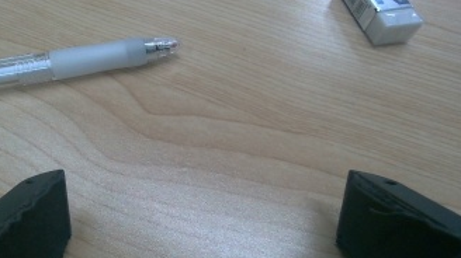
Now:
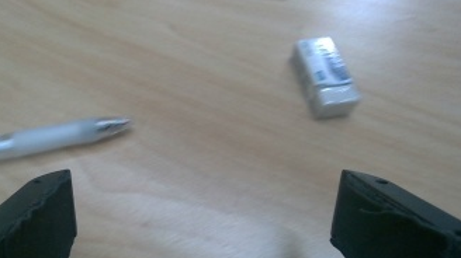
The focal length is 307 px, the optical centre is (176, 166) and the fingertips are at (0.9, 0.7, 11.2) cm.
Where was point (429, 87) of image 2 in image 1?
out of view
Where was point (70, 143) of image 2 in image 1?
[115, 67]
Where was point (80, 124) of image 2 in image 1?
[128, 43]
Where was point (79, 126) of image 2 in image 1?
[126, 46]
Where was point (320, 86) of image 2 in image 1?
[379, 9]
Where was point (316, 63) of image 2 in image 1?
out of view
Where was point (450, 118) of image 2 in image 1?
out of view
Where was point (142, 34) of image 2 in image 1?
out of view
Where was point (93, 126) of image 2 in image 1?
[141, 47]
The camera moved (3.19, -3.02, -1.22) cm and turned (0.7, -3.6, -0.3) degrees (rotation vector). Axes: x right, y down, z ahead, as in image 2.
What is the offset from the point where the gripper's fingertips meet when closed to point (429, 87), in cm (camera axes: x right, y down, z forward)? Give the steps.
In image 1: out of view, so can't triangulate
Estimated depth ≈ 15.2 cm
Right of the camera ≈ 12.7 cm
Down from the camera ≈ -4.0 cm
From the fingertips = (right, down, depth) - fingertips = (12.7, -4.0, 15.2) - (0.9, 0.7, 11.2) = (11.8, -4.7, 4.0) cm
Between the fingers? no
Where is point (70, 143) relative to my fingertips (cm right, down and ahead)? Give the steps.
In image 1: (115, 67)
Lens distortion: small
With the camera's turn undone = (115, 67) rotated by (-0.7, 3.6, 0.3) degrees = (136, 72)
Shift in y = 72 - 143 = -71 px
Pixels from centre = 72 - 166 = -94 px
Depth = (focal length × move down - pixels from centre × move ahead) / shift = (307 × (-3.02) - (-94) × (-1.22)) / (-71) = (-927.14 - 114.68) / (-71) = -1041.82 / (-71) = 14.7 cm
Right of the camera = (x - centre x) × depth / focal length = (70 - 176) × 14.7 / 307 = -5.1 cm
Down from the camera = (y - centre y) × depth / focal length = (143 - 166) × 14.7 / 307 = -1.1 cm
From the fingertips = (right, down, depth) - fingertips = (-5.1, -1.1, 14.7) - (0.9, 0.7, 11.2) = (-6.0, -1.8, 3.5) cm
Between the fingers? no
